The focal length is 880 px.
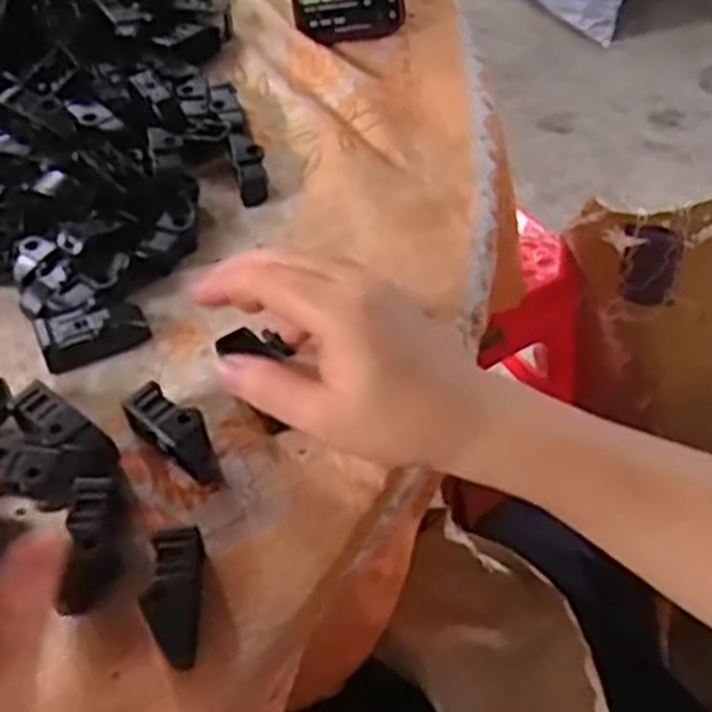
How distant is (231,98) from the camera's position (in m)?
0.516

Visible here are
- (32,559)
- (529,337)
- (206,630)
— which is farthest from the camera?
(529,337)

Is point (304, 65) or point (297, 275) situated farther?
point (304, 65)

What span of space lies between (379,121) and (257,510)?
0.833ft

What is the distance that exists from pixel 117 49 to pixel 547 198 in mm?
1020

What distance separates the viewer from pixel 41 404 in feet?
1.259

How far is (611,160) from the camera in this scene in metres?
1.455

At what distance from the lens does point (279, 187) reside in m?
0.490

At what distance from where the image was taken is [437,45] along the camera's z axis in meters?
0.572

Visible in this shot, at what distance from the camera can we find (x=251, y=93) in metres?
0.545

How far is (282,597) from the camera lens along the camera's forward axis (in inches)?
13.93

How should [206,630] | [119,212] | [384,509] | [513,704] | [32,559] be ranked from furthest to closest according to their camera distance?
[513,704]
[119,212]
[384,509]
[206,630]
[32,559]

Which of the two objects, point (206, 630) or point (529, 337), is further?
point (529, 337)

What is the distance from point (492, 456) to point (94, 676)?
0.552 feet

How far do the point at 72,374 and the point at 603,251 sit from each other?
1.561 feet

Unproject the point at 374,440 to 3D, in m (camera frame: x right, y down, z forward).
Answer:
(0.008, 0.033, 0.347)

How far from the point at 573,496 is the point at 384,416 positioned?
94 millimetres

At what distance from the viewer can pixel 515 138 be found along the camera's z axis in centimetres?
143.5

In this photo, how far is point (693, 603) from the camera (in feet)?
1.264

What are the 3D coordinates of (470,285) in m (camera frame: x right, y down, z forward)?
(0.058, -0.036, 0.446)

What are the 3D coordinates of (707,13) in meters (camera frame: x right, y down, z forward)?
(0.651, -0.635, 1.564)

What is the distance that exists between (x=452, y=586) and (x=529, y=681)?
71mm

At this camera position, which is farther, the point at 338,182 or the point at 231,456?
the point at 338,182
